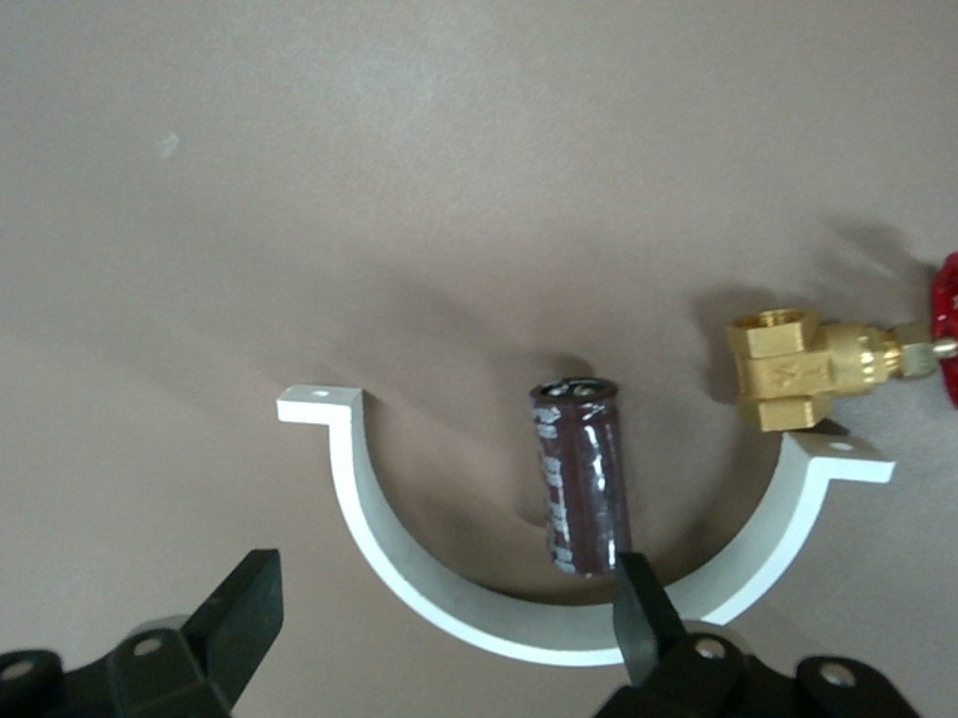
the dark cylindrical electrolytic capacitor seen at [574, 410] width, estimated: 2.5 cm
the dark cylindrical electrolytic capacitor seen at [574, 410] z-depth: 18.2 cm
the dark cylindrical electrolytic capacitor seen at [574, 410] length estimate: 6.5 cm
